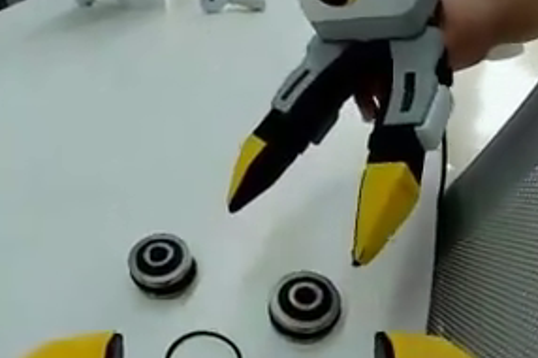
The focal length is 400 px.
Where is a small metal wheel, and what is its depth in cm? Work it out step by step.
Position in the image: (305, 300)
Edges: (269, 306), (339, 306)
Apparent size = 339 - 269 = 70 px
Actual size ≈ 4.0 cm
Distance from the camera = focal length × actual size / apparent size = 400 × 4.0 / 70 = 22.9 cm
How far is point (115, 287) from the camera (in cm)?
24.5
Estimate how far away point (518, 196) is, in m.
0.244
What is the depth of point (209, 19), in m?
0.705
